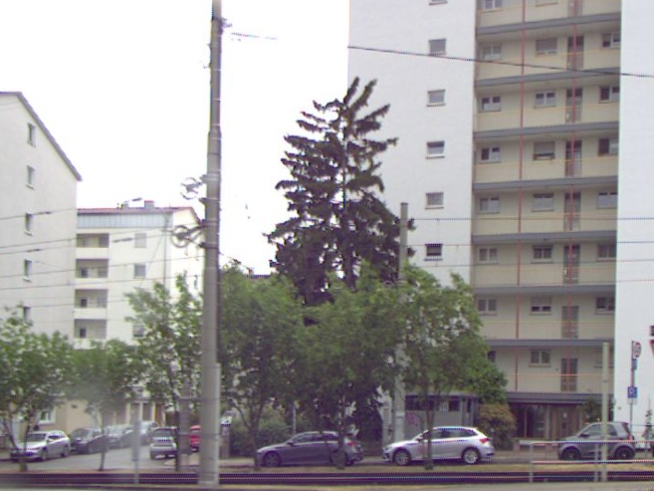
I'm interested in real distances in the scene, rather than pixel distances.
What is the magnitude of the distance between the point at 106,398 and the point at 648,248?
84.2 ft

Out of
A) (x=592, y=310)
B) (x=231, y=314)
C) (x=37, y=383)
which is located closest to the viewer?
(x=231, y=314)

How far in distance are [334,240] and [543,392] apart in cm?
1390

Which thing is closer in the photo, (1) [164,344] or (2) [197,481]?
(2) [197,481]

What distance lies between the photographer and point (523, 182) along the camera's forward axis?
55285mm

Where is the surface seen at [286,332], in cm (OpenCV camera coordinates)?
(-140, 281, 3287)

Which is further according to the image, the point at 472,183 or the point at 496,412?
the point at 472,183

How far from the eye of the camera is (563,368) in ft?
178

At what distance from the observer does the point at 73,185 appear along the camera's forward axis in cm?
6736

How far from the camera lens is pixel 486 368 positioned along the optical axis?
50.2 meters

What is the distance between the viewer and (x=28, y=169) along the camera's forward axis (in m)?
60.9

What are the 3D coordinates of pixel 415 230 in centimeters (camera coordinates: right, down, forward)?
(488, -71, 5590)

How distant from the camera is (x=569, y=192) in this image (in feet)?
183

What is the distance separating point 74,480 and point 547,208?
37.1 metres

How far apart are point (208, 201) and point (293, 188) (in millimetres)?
24009

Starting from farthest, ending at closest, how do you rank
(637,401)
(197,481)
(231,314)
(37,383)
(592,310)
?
(592,310), (637,401), (37,383), (231,314), (197,481)

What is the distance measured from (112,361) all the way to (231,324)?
4394 mm

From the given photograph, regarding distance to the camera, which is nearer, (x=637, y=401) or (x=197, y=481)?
(x=197, y=481)

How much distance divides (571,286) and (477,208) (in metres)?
7.06

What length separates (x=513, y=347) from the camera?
54.9 meters

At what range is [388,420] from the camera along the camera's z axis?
4481 cm

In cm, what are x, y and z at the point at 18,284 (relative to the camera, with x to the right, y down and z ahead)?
(-1877, 225, 5877)

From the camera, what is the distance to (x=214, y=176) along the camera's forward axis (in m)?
24.6
